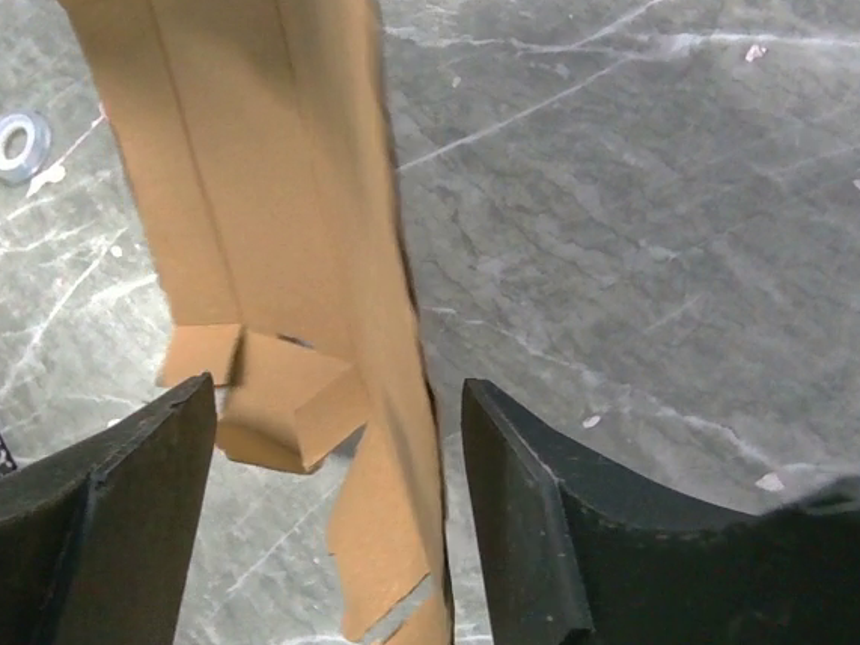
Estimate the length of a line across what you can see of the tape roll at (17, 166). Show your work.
Physical size ≈ 4.9 cm
Edges: (18, 112), (18, 183)
Size in pixels = 183 - 112 = 71 px
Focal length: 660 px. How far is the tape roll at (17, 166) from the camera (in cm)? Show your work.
Distance from the camera = focal length · physical size / size in pixels = 660 · 4.9 / 71 = 45.5 cm
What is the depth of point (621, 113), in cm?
31.8
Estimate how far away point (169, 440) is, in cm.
11.6
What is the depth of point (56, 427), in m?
0.397
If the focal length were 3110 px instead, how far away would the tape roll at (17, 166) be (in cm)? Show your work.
Distance from the camera = focal length · physical size / size in pixels = 3110 · 4.9 / 71 = 214.6 cm
